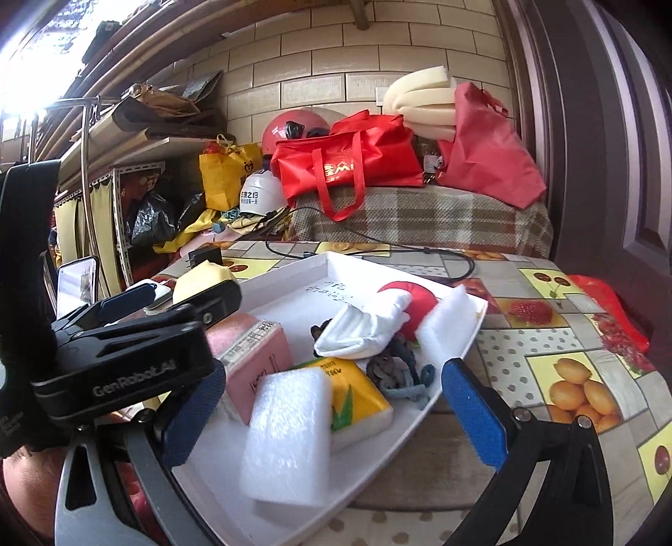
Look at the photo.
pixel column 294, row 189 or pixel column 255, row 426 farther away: Pixel column 294, row 189.
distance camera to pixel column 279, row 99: 86.1 centimeters.
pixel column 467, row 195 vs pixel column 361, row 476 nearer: Pixel column 361, row 476.
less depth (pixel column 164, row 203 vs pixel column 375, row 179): Pixel column 375, row 179.
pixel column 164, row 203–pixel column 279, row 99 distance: 63.0 centimeters.
